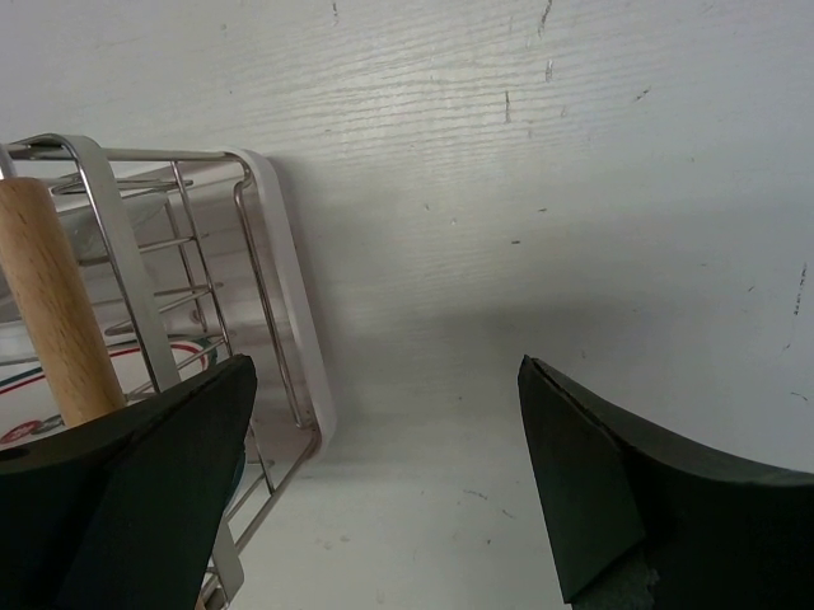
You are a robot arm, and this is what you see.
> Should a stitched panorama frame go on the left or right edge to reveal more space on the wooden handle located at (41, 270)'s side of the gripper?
Left.
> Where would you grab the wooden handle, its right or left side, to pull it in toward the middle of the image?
Right.
